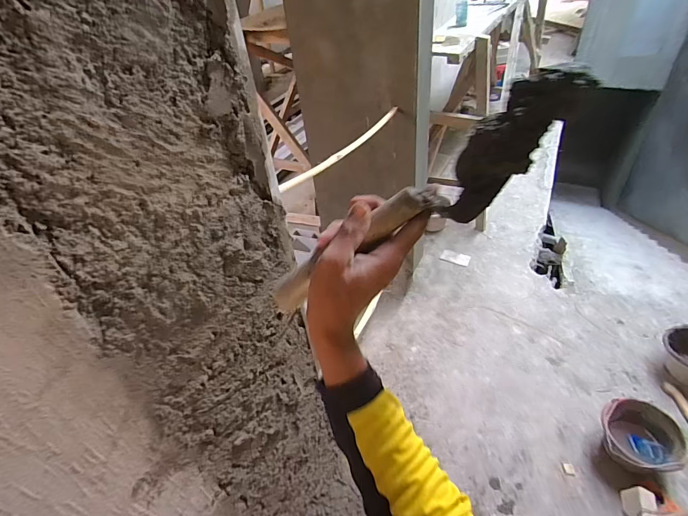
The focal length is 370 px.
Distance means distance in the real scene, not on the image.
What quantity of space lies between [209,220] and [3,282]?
257mm

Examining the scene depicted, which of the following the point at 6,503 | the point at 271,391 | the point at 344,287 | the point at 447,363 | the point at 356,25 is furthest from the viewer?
the point at 447,363

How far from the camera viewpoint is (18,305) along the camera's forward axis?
1.250 ft

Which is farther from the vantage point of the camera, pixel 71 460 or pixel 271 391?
pixel 271 391

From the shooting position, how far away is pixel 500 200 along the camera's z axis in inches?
91.24

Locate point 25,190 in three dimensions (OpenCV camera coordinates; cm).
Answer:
(-30.7, -6.6, 36.2)

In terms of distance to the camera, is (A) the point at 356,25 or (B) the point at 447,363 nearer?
(A) the point at 356,25

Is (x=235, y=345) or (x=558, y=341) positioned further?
(x=558, y=341)

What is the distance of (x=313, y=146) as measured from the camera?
1518 millimetres

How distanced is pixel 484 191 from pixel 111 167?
405 millimetres

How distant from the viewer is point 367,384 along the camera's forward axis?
1.159 ft

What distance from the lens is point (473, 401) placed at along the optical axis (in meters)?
1.57

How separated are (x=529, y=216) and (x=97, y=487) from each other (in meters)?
2.31

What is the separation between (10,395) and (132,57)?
383mm

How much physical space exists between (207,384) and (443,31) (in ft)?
5.75

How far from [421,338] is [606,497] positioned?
846 mm

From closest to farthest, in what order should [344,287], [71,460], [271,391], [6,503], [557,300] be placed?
[344,287] → [6,503] → [71,460] → [271,391] → [557,300]

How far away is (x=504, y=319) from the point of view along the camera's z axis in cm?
184.4

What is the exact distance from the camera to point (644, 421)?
1432mm

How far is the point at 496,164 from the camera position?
0.938ft

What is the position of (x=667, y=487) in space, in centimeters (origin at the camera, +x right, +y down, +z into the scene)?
(113.2, 79.7, 134.4)

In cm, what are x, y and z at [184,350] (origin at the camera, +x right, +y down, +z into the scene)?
(-24.8, 14.2, 59.6)

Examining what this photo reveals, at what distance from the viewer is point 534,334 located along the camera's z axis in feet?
5.79
